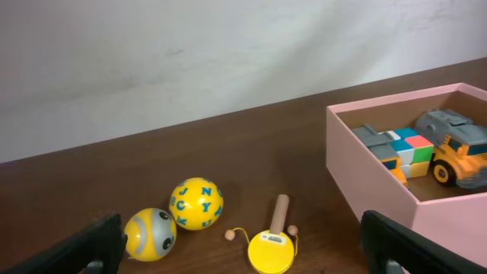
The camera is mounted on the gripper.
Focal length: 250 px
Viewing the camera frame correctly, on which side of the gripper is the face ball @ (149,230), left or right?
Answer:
left
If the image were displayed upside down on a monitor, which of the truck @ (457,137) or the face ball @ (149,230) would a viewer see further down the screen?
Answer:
the truck
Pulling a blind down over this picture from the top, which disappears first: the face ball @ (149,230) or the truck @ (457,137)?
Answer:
the truck
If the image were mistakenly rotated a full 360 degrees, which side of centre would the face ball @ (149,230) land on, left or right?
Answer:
left
